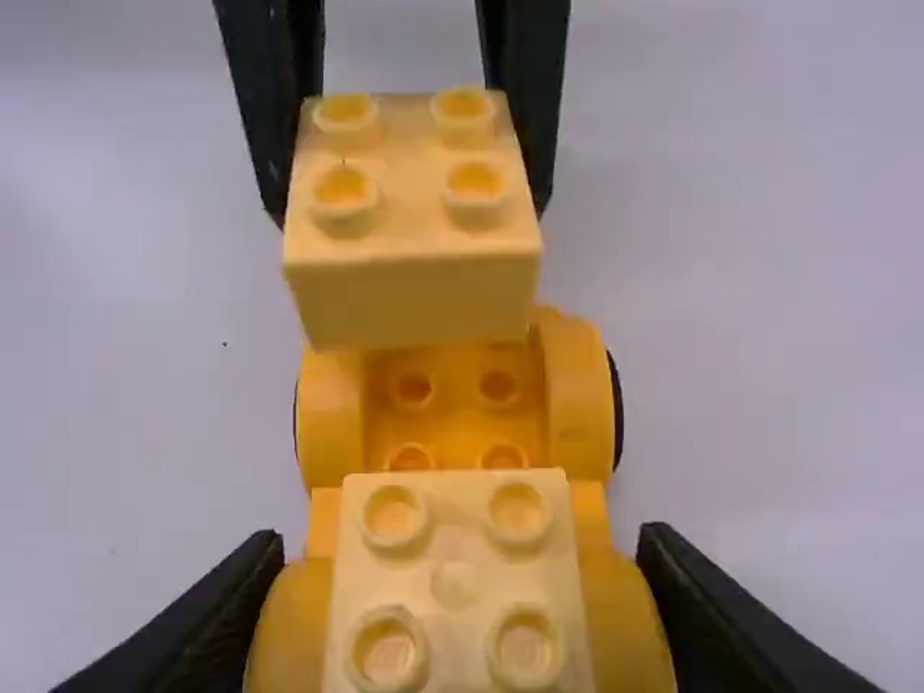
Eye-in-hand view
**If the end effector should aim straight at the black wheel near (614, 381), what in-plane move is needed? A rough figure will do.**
28 millimetres to the right and 21 millimetres up, then it's aligned.

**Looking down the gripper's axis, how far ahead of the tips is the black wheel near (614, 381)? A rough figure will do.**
Around 24 millimetres to go.

